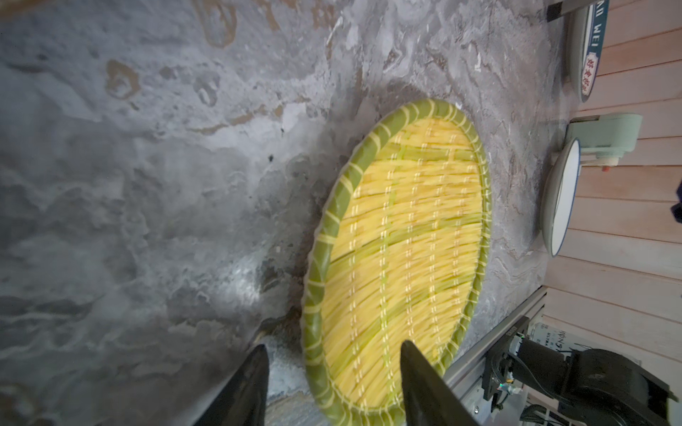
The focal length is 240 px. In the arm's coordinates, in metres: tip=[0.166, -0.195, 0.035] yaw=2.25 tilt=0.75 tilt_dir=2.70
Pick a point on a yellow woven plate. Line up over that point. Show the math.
Yellow woven plate: pixel (399, 258)
Going straight down, the gripper lands at: (322, 349)
Offset right in the image ≈ 0.068 m
Offset up in the image ≈ 0.020 m
Image right, in the arm's axes = (cos(yaw), sin(yaw)) = (cos(2.25), sin(2.25)) = (-0.628, 0.778)
Image up, in the arm's axes = (-sin(yaw), cos(yaw)) = (-0.778, -0.628)
Move = offset right × image right + offset up × image up = 0.068 × (-0.628, 0.778) + 0.020 × (-0.778, -0.628) = (-0.058, 0.040) m
Goal = tip + move = (0.166, -0.195) + (-0.058, 0.040) = (0.108, -0.155) m
Length of the move = √((-0.058)² + 0.040²) = 0.070 m
Already lined up (within 0.02 m)? 0.070 ≥ 0.02, so no
